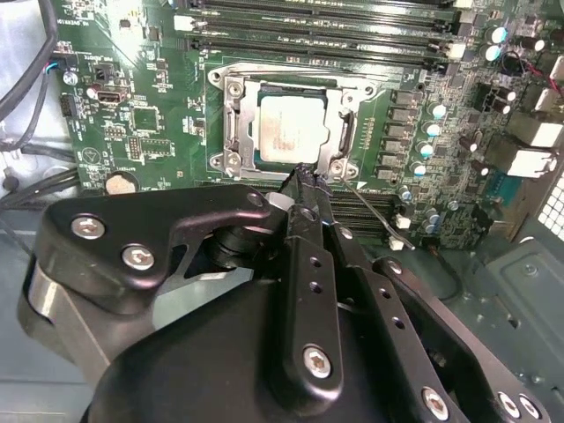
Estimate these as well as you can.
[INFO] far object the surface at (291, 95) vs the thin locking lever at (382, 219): the thin locking lever at (382, 219)
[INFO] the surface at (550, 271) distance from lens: 20.0 cm
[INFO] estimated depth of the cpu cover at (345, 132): 22.4 cm
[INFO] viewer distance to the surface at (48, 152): 24.7 cm
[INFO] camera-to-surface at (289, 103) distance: 21.1 cm
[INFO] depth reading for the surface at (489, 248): 26.2 cm
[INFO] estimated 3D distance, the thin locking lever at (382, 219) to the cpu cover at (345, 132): 7.0 cm
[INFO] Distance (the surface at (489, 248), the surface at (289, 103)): 18.6 cm
